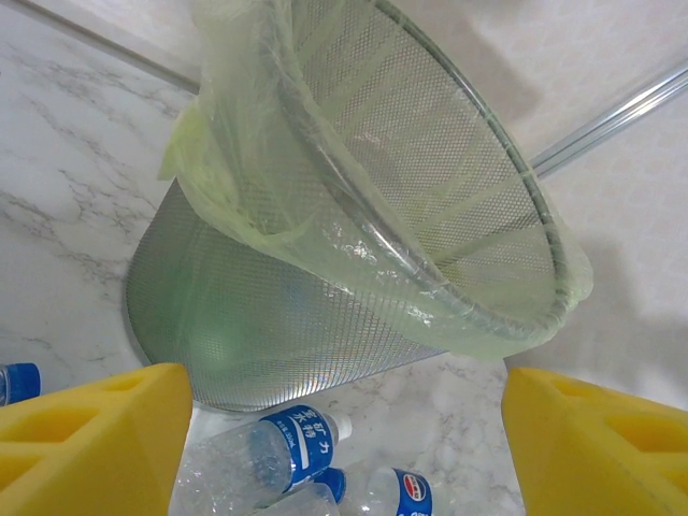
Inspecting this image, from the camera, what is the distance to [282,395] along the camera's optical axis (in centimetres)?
32.1

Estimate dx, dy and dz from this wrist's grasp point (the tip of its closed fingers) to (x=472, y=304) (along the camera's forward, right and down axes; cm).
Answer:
(8.2, 5.4, -0.9)

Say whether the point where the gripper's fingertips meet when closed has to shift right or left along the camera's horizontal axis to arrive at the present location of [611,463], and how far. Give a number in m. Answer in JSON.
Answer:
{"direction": "right", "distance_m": 0.037}

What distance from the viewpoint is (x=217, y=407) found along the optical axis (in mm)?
360

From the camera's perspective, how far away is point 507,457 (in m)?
0.631

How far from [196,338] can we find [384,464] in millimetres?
297

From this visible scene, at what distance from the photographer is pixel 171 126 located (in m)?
0.497

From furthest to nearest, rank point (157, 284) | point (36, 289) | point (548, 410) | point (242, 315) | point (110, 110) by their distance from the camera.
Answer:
point (110, 110) → point (36, 289) → point (157, 284) → point (242, 315) → point (548, 410)

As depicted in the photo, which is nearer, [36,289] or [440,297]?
[440,297]

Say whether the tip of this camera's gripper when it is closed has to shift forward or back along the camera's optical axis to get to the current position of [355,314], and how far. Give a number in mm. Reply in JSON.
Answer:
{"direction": "forward", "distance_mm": 114}

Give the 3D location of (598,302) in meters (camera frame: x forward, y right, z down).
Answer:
(0.722, 0.442, 0.080)

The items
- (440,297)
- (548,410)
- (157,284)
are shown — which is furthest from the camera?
(157,284)

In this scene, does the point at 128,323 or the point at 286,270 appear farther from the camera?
the point at 128,323

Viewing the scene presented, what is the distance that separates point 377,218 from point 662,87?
2.605ft

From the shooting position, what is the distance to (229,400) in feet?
1.121

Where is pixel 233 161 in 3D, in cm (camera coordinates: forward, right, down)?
(19.1, -4.9, -4.3)

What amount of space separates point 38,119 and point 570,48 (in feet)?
2.247

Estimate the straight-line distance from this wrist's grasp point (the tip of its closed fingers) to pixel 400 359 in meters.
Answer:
0.157

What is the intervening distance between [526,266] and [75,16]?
21.33 inches

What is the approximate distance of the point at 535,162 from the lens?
0.839m

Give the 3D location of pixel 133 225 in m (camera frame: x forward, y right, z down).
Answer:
(0.406, -0.203, -0.030)

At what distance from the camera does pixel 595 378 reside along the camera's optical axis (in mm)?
700

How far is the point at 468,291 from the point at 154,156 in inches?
14.16

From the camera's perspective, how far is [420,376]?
58.5cm

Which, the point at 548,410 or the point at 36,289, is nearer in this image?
the point at 548,410

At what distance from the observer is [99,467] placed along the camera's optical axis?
64mm

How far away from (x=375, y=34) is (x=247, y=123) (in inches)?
7.81
